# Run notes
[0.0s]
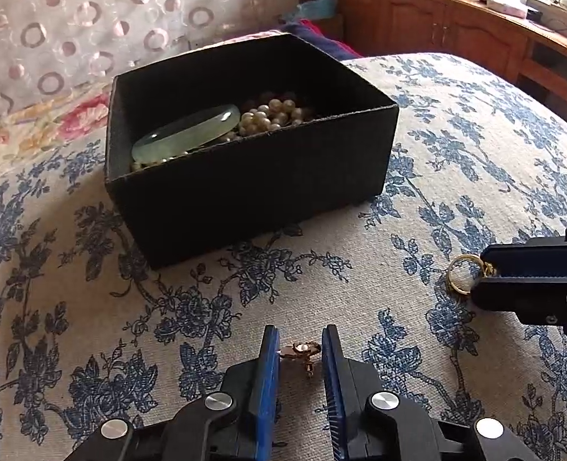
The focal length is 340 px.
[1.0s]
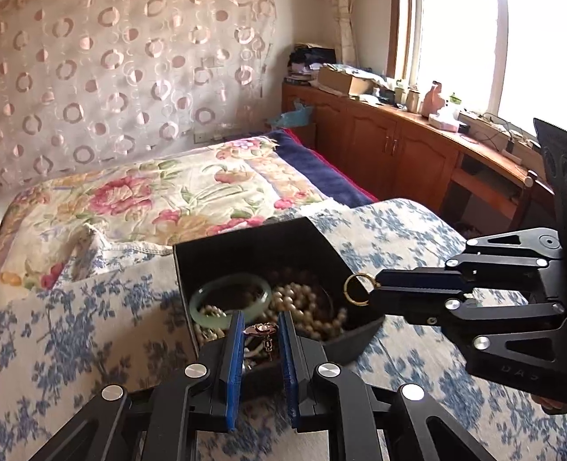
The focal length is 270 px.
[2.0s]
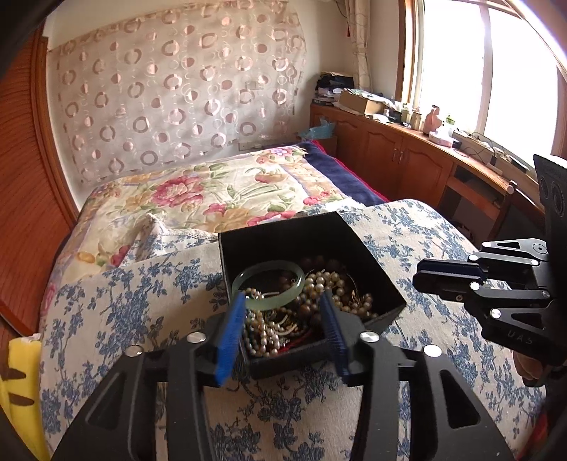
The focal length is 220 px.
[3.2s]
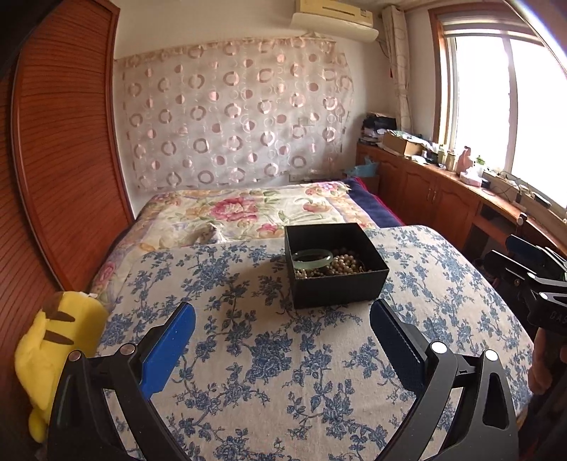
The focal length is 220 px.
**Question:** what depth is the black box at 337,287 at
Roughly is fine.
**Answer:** approx. 27 cm

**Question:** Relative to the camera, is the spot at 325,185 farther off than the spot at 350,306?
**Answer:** yep

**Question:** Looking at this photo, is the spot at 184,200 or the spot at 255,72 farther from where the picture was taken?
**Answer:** the spot at 255,72

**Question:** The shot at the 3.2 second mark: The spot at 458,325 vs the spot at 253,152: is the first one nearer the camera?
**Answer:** yep

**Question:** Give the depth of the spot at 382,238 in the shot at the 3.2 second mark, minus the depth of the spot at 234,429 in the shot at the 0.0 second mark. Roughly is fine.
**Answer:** 35 cm

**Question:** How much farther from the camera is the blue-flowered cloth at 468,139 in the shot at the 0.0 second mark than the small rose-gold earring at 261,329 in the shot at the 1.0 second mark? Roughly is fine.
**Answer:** 10 cm

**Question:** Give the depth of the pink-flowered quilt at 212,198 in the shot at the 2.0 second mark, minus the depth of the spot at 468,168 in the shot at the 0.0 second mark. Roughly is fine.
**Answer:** 69 cm

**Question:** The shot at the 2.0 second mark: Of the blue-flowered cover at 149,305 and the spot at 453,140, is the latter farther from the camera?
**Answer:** yep

